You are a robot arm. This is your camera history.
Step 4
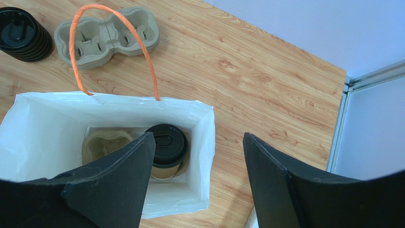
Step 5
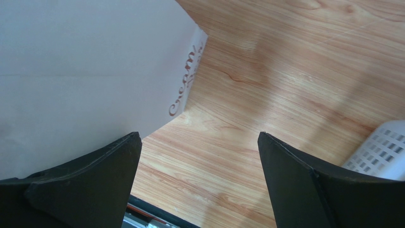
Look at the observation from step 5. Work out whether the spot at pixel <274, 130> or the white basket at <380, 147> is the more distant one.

The spot at pixel <274, 130>.

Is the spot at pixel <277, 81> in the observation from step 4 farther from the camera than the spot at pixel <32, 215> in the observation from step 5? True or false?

True.

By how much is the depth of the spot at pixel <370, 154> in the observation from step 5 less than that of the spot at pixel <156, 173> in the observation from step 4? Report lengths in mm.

186 mm.

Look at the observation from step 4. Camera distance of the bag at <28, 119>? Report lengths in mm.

Roughly 221 mm.

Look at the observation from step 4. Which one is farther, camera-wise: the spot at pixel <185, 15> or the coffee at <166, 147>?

The spot at pixel <185, 15>.

